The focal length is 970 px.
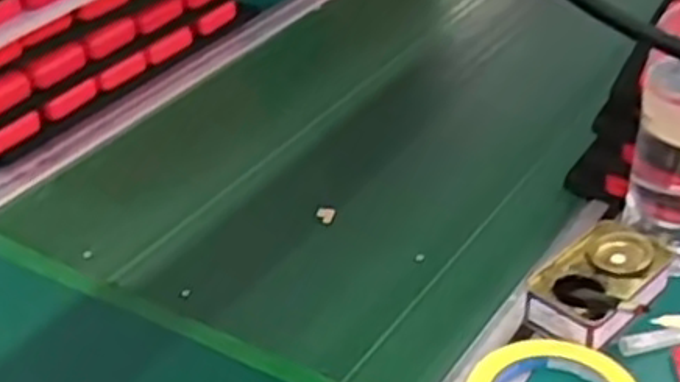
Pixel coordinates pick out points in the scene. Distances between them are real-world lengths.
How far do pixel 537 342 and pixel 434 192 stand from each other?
23.6cm

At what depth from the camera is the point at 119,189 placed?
2.961ft

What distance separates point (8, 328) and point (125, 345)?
0.288ft

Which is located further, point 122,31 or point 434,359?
point 122,31

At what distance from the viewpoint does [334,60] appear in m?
0.770

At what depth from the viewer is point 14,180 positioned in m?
0.908

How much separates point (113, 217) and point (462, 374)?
1.394 feet

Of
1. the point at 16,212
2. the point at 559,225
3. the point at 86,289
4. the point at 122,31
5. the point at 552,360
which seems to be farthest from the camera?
the point at 122,31

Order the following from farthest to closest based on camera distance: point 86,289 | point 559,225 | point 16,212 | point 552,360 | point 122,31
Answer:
1. point 122,31
2. point 16,212
3. point 559,225
4. point 86,289
5. point 552,360

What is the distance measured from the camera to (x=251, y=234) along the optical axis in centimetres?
82.9

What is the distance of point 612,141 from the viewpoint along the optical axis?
72.9cm

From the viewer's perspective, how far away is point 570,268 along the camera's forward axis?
654 mm

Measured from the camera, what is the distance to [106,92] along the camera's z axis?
105.2 centimetres

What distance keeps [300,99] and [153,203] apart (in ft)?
0.634

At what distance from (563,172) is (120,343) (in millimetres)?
368

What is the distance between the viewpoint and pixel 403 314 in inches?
33.01

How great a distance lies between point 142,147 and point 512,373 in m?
0.418

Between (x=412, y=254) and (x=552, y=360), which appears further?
(x=412, y=254)

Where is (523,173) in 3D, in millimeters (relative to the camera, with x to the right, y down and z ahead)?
(148, -14, 779)

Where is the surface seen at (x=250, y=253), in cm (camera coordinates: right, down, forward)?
(-7.6, 5.3, 83.6)

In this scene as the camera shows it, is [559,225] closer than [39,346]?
No

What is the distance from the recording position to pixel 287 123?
83.1 centimetres

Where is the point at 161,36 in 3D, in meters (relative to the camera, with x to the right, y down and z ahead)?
(-0.202, -0.175, 1.120)
